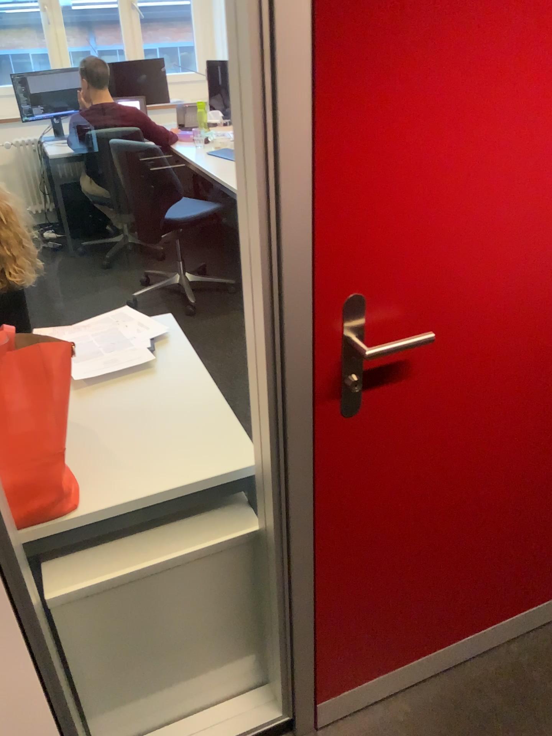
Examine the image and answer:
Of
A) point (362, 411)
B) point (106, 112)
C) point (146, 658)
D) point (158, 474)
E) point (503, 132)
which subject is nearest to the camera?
point (503, 132)

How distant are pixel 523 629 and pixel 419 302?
1.14 m

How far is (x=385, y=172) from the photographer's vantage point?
0.89 meters

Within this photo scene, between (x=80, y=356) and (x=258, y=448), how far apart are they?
754 mm

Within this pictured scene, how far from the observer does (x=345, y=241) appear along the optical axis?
3.01 feet

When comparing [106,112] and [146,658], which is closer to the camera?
[146,658]

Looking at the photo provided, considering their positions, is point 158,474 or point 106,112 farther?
point 106,112

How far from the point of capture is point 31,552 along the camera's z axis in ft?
3.62

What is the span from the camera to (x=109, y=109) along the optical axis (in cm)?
393

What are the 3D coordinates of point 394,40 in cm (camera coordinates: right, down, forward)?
(16, -42, 80)

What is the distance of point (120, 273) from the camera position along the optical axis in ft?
13.7

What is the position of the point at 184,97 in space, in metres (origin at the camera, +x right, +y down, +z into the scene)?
(-0.73, -2.10, 4.88)

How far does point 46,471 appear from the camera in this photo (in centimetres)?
110

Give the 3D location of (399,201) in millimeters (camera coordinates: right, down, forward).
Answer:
(189, -240, 922)

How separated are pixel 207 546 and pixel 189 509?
0.09 meters

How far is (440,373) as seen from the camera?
1.12 meters

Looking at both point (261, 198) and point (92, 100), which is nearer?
point (261, 198)

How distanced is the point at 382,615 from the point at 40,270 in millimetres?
3381

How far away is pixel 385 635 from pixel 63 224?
3829 mm

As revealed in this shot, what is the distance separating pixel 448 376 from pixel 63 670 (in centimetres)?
95

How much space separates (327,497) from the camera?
1156mm

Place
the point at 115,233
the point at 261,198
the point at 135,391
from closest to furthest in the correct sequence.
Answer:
the point at 261,198 < the point at 135,391 < the point at 115,233

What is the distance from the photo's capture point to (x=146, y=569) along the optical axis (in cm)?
119
